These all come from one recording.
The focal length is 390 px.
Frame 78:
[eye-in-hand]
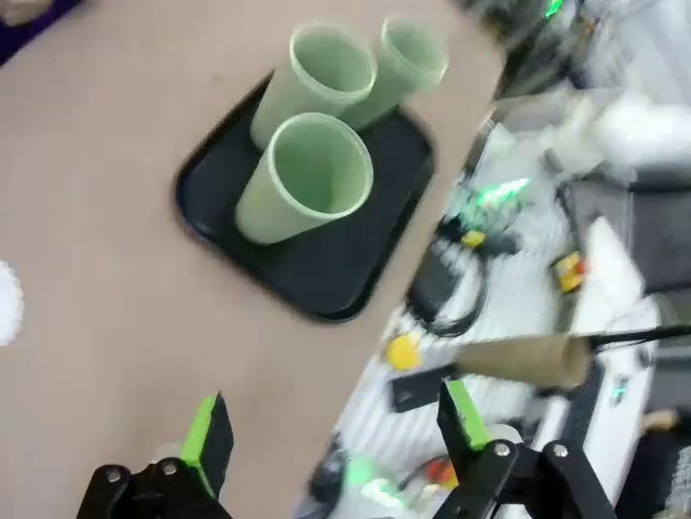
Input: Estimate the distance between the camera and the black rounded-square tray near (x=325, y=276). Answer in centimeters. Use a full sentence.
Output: The distance between the lens and the black rounded-square tray near (x=325, y=276) is 45.8 cm.
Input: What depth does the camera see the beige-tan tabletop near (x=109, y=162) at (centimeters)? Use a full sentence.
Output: The photo places the beige-tan tabletop near (x=109, y=162) at a depth of 36.2 cm.
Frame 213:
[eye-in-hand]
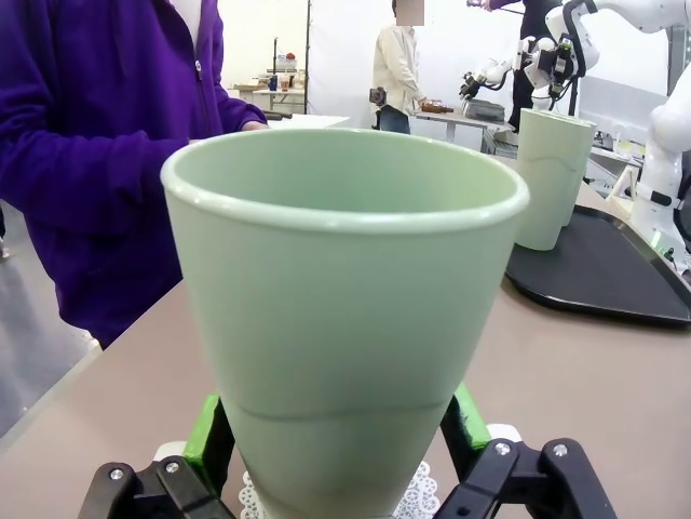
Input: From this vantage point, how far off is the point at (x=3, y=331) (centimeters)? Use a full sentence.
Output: The camera sees the point at (x=3, y=331) at a depth of 141.8 cm.
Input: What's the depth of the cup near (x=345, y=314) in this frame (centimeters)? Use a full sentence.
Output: The camera sees the cup near (x=345, y=314) at a depth of 6.3 cm.
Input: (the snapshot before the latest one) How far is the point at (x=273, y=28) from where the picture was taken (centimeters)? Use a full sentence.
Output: The estimated depth of the point at (x=273, y=28) from the camera is 48.5 cm.
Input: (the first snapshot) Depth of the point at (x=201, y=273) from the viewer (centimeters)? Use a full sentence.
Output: The distance from the camera to the point at (x=201, y=273) is 39.6 cm.
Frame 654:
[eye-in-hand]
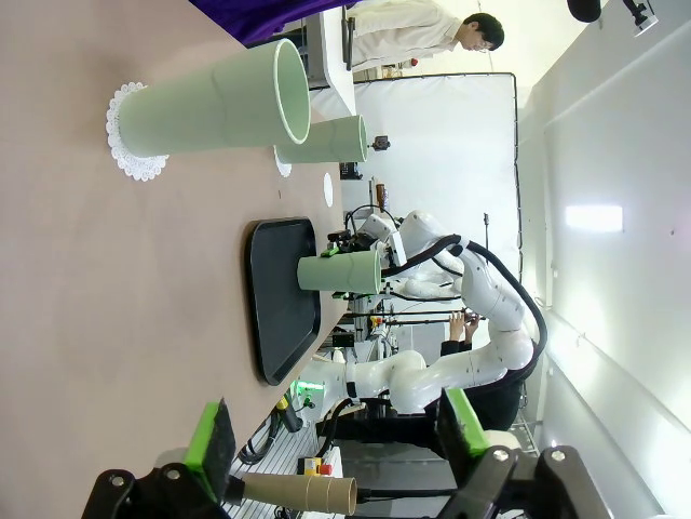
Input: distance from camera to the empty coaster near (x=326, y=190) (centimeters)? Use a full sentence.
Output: The distance from the camera to the empty coaster near (x=326, y=190) is 106.0 cm.
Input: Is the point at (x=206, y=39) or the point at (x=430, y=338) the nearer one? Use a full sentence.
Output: Measured from the camera, the closer of the point at (x=206, y=39) and the point at (x=430, y=338) is the point at (x=206, y=39).
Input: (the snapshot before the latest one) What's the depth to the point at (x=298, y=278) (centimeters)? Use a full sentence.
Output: Relative to the camera, the point at (x=298, y=278) sits at a depth of 6.0 cm.
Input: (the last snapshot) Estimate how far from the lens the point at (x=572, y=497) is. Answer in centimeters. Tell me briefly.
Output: The camera depth at the point at (x=572, y=497) is 6.8 cm.
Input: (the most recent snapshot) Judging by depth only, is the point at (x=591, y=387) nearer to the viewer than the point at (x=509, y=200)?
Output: Yep
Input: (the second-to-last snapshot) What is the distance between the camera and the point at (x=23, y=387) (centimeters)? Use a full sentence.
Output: The camera is separated from the point at (x=23, y=387) by 116.3 cm.
